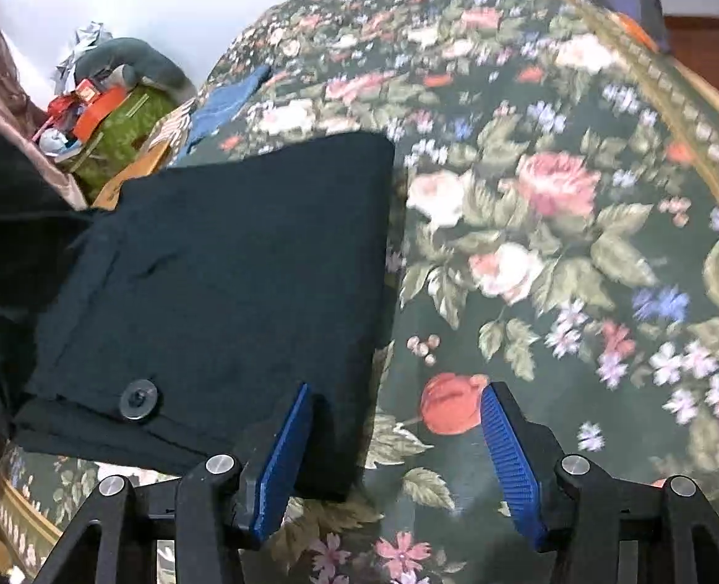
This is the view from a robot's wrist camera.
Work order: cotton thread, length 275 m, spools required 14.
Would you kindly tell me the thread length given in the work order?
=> The thread length given is 275 m.
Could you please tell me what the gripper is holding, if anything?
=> It doesn't appear to be holding anything.
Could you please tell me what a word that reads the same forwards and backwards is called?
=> A palindrome.
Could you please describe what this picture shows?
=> A gripper with blue-padded fingers is open above a dark green floral fabric surface, where a folded black cloth item with a button lies and a pile of assorted items sits in the background.
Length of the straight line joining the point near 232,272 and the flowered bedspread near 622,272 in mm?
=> 181mm
